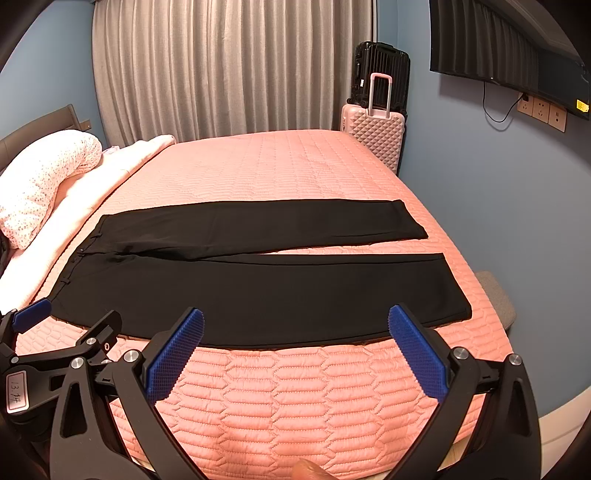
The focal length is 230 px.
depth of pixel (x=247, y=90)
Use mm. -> 1386 mm
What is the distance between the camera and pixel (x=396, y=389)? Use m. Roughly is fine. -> 0.23 m
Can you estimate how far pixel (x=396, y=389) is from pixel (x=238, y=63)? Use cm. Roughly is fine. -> 182 cm
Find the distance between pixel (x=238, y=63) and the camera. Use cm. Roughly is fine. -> 122 cm
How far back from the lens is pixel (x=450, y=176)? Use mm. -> 979 mm
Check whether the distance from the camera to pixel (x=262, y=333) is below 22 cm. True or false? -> false
